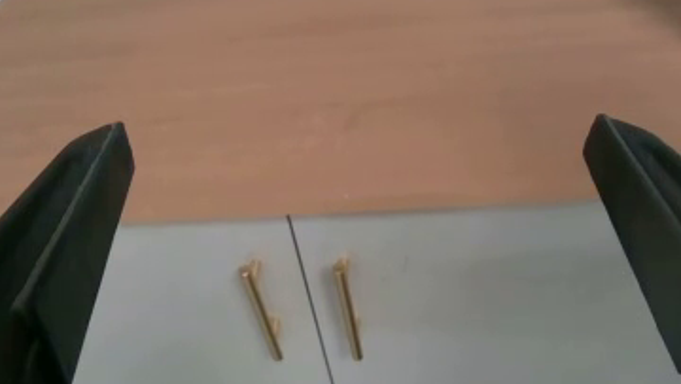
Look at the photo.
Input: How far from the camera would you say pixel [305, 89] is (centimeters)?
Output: roughly 57.8 cm
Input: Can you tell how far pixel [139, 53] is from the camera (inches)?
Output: roughly 26.0 in
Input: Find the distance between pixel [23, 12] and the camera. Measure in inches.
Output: roughly 30.6 in
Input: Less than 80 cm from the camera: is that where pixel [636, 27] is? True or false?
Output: true
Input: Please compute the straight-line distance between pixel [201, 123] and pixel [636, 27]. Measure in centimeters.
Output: roughly 42.3 cm
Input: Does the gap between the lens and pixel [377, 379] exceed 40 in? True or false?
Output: false
